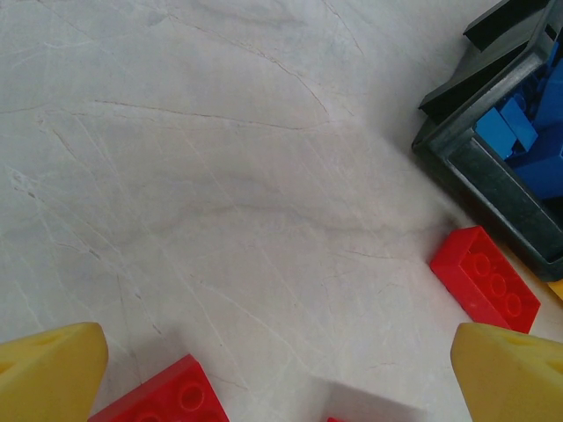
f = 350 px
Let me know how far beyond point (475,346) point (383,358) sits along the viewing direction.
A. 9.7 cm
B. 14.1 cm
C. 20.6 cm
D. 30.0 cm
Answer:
A.
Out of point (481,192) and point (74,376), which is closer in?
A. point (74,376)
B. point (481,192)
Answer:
A.
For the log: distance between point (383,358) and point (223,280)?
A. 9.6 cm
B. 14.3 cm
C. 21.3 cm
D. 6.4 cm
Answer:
A.
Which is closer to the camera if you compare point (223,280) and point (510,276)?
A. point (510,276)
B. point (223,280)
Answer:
B.
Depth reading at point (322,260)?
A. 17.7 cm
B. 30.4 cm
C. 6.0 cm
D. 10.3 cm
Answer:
A.
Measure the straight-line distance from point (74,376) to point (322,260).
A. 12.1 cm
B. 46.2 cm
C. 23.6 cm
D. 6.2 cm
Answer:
A.
